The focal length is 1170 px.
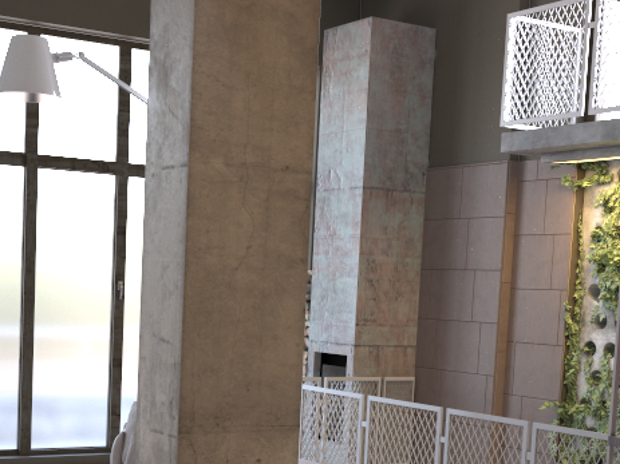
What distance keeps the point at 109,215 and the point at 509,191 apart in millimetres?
3932

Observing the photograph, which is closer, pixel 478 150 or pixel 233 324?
pixel 233 324

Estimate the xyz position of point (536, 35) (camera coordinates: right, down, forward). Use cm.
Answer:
(192, -165, 1064)

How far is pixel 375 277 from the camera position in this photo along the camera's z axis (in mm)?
11957

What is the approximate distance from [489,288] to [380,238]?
1.24m

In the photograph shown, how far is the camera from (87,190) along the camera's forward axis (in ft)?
38.7

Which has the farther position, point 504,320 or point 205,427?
point 504,320

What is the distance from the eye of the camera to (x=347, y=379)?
38.3 feet

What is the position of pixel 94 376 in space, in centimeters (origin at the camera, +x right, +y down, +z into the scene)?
(-219, 146, 1177)

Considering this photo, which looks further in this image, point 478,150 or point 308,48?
point 478,150

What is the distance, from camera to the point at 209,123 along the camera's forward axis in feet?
13.8

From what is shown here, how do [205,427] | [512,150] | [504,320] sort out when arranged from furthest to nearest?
[504,320] > [512,150] > [205,427]

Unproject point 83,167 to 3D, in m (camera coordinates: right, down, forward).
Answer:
(-2.24, -0.63, 11.70)

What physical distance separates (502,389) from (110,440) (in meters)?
3.96

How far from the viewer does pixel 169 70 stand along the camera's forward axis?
4.30m

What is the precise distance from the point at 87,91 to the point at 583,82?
4.83 m

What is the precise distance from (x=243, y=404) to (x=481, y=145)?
784cm

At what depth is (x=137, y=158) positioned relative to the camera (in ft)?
39.7

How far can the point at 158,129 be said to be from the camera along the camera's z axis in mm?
4347

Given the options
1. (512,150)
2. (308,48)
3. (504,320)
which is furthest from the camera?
(504,320)

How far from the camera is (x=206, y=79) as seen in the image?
4198 mm

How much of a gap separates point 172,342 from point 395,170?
8110mm

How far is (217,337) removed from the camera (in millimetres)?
4200
